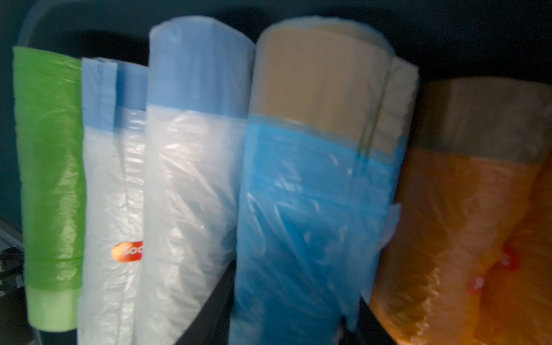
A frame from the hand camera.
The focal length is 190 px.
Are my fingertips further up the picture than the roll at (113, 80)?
No.
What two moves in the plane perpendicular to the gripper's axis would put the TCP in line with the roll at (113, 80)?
Left 7.4 cm; up 8.1 cm.
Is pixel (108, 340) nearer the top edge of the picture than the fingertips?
No.
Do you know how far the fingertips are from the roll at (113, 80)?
Roughly 11.2 cm.
